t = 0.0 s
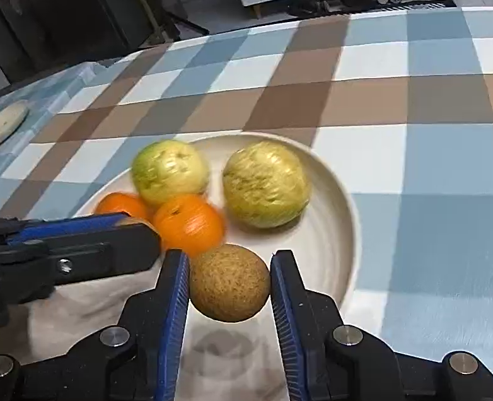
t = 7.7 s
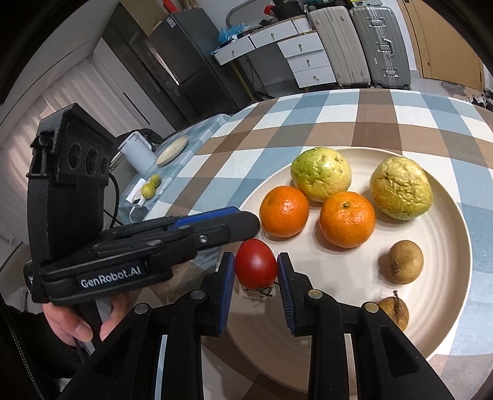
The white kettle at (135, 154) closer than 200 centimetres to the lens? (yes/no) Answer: yes
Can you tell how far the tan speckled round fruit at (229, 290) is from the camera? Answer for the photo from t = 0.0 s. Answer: 12 centimetres or so.
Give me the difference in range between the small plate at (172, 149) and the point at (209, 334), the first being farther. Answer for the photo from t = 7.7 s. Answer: 73 centimetres behind.
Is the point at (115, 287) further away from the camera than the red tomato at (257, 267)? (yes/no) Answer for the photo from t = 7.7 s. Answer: no
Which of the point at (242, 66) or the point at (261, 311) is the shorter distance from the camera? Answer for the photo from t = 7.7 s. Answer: Going with the point at (261, 311).
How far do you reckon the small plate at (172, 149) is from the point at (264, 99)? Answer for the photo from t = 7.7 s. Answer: I get 143 centimetres.
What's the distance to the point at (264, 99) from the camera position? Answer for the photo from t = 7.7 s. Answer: Somewhere near 177 centimetres.
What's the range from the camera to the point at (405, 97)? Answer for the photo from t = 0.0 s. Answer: 27 centimetres.
